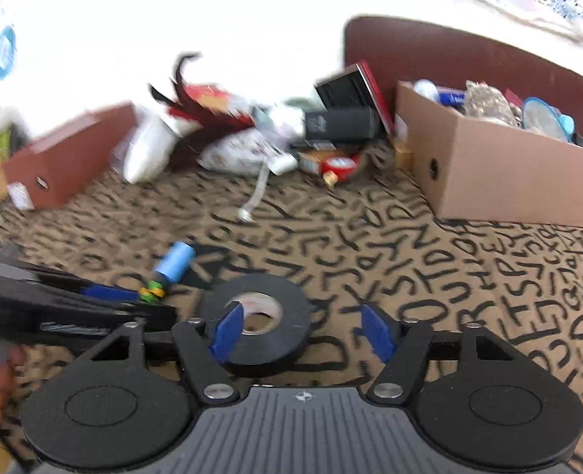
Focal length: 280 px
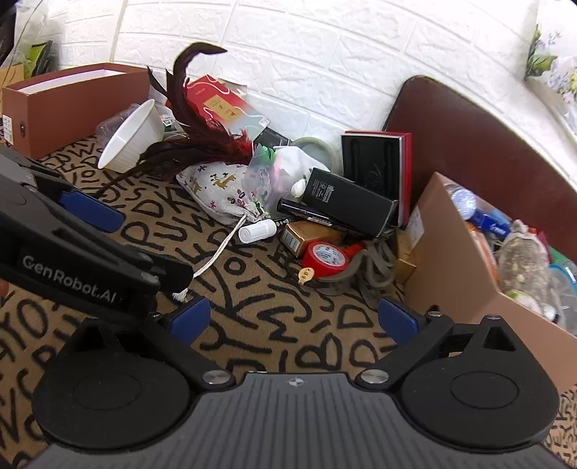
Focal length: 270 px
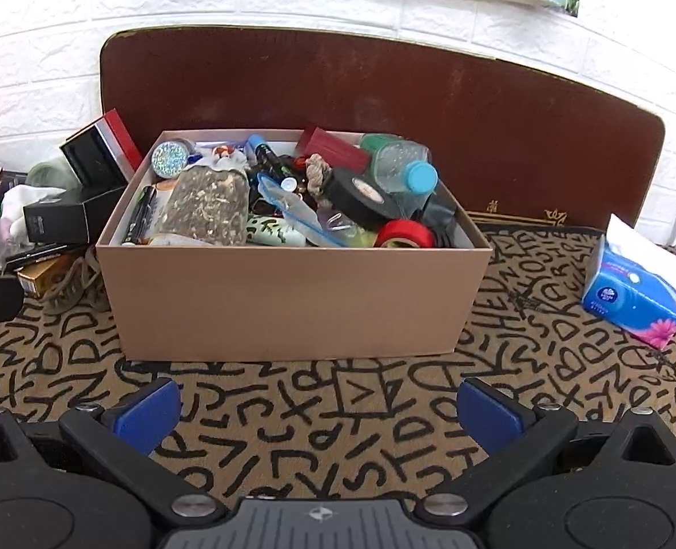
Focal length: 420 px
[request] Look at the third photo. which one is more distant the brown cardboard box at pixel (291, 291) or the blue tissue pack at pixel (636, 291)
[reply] the blue tissue pack
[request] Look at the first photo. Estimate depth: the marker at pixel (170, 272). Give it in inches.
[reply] 8.8 inches, roughly.
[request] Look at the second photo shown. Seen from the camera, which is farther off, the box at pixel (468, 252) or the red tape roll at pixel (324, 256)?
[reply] It would be the red tape roll.
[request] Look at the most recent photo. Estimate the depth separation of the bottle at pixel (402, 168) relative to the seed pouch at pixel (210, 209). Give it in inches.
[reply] Just about 4.3 inches.
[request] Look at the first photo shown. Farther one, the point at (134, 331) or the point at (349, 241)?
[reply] The point at (349, 241) is deeper.
